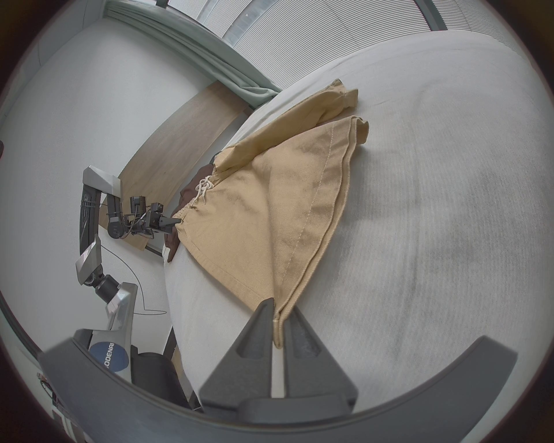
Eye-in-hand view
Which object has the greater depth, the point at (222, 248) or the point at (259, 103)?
point at (259, 103)
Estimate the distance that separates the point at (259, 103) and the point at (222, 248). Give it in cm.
139.4
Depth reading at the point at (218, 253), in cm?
19.3
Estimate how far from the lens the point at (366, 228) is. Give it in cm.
9.5
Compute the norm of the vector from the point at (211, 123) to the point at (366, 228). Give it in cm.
133.7
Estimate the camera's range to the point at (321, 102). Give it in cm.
18.3
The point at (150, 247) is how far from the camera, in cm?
77.8
